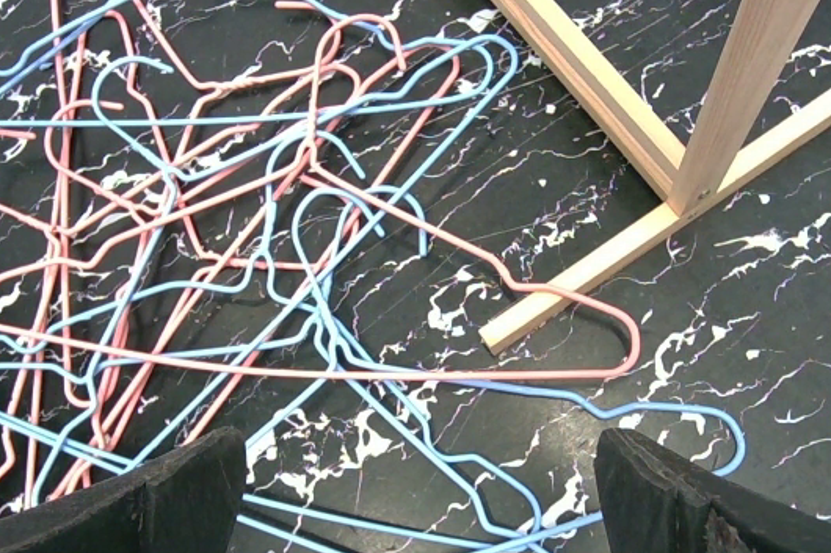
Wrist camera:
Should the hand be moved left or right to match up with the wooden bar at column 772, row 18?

Right

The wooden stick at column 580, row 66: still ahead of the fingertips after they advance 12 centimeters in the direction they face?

Yep

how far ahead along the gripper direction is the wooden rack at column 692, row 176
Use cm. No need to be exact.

About 17 centimeters

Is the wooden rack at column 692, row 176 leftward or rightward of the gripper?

Right

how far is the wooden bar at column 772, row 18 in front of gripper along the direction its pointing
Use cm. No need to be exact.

About 13 centimeters

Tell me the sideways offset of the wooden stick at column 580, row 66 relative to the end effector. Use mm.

83 millimeters to the right

